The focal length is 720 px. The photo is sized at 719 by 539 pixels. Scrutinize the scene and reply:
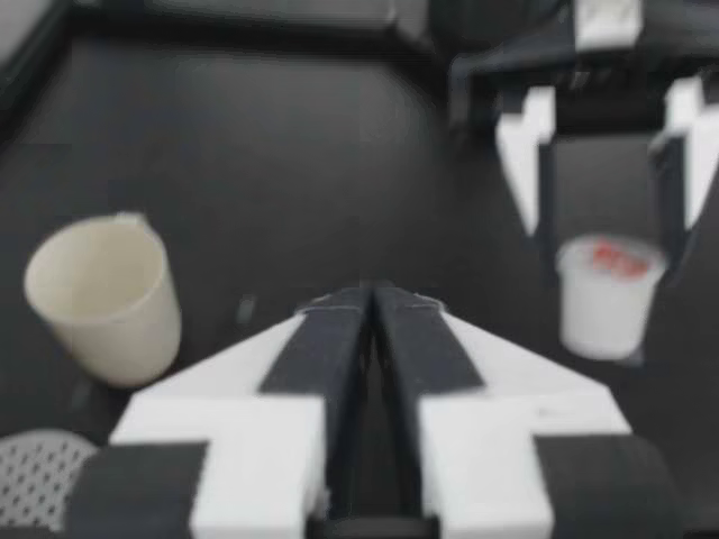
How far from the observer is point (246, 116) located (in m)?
0.584

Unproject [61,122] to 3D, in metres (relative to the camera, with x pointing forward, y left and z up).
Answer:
(0.575, 0.258, 0.115)

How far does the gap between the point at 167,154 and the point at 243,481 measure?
52.5 cm

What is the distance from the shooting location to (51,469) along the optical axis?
1.247 feet

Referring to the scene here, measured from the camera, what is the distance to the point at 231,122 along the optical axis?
57.8cm

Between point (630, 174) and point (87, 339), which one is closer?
point (87, 339)

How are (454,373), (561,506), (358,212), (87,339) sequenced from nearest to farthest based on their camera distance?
(561,506) → (454,373) → (87,339) → (358,212)

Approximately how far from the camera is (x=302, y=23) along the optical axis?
65.5 centimetres

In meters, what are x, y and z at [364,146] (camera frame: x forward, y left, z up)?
(0.576, 0.014, 0.096)

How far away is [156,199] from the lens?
1.706ft

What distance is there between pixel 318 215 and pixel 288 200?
0.027 m

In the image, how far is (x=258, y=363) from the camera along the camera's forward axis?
0.078 metres

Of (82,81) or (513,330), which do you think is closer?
(513,330)

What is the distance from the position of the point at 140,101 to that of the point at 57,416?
28.2 cm

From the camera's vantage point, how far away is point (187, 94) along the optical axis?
23.49 inches

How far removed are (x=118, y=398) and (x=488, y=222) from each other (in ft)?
0.928

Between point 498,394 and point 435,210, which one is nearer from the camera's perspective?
point 498,394

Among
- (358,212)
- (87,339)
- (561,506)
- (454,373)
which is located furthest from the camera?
(358,212)

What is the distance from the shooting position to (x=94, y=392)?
1.411ft

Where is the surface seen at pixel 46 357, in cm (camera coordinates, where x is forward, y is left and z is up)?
(44.2, 20.7, -5.7)

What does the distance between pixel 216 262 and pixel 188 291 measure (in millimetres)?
30

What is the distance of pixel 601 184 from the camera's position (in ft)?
1.916

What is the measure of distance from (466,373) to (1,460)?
0.384 metres
